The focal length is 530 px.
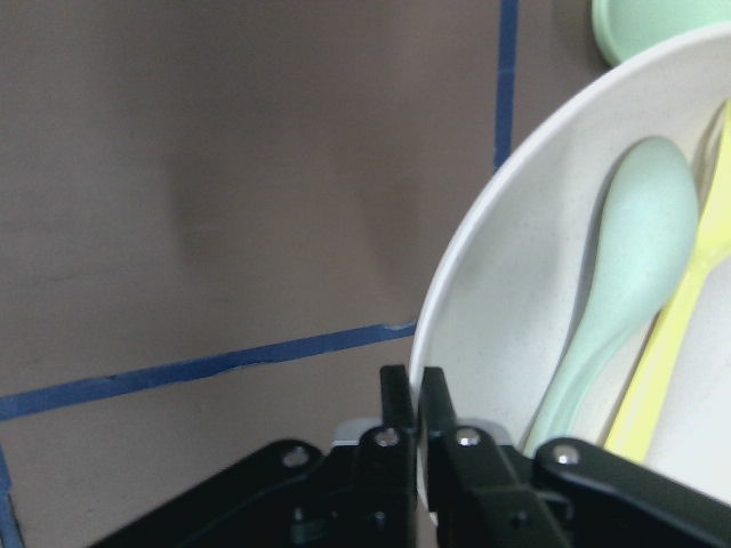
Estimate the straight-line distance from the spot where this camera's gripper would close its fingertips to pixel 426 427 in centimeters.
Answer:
3.4

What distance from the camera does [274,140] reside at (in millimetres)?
220

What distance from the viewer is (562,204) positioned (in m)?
0.154

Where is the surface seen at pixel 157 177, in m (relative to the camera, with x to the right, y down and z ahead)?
(-0.085, -0.037, 0.207)

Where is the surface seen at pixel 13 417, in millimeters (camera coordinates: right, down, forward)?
(-144, 58, 212)

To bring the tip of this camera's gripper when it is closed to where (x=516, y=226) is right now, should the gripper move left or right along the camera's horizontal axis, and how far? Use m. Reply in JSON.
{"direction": "right", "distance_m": 0.028}

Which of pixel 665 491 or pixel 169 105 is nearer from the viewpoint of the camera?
pixel 665 491

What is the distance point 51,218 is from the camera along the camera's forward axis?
198mm

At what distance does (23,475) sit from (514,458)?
0.210m

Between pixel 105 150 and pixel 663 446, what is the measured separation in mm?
240

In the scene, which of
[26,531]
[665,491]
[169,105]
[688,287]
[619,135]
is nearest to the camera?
[665,491]

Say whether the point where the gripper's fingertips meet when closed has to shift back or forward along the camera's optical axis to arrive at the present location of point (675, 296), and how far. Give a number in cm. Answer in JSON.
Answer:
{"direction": "forward", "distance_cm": 2.0}

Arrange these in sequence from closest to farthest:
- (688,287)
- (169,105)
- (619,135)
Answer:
(619,135)
(688,287)
(169,105)

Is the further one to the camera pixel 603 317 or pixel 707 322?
pixel 707 322

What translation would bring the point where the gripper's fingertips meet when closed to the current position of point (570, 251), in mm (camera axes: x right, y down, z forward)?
(48, -45, 5)

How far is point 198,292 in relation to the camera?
22.5 cm

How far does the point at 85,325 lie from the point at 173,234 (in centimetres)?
5.0

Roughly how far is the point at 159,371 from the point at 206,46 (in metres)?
0.134

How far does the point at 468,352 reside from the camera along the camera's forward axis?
160 millimetres

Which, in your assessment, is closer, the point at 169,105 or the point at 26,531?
the point at 169,105

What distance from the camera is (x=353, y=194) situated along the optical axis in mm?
239

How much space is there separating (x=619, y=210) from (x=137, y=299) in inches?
7.15

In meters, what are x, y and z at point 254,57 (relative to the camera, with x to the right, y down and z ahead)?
(-0.047, -0.084, 0.208)

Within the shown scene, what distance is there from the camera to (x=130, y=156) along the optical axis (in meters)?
0.202

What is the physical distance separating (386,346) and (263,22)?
0.507 feet

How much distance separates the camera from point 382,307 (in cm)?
25.9

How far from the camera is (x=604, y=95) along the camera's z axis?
5.36 inches
